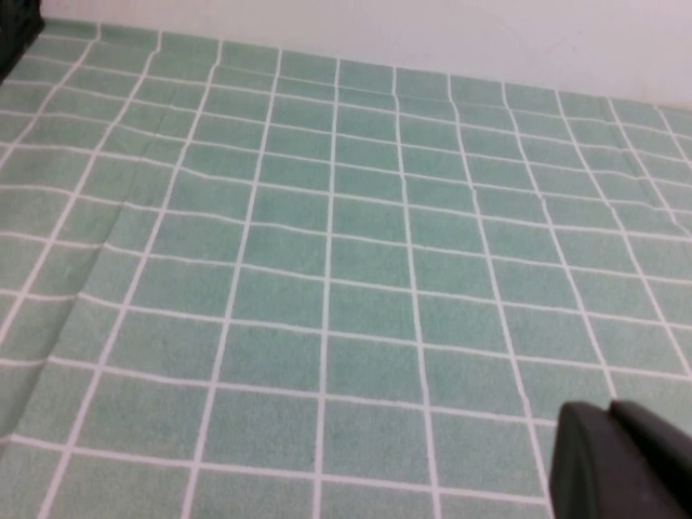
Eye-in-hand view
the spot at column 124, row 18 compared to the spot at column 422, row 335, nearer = spot at column 422, row 335
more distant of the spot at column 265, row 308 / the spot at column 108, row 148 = spot at column 108, row 148
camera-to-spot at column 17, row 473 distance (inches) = 9
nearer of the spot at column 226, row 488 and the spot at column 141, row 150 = spot at column 226, row 488
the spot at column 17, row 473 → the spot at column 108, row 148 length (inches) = 9
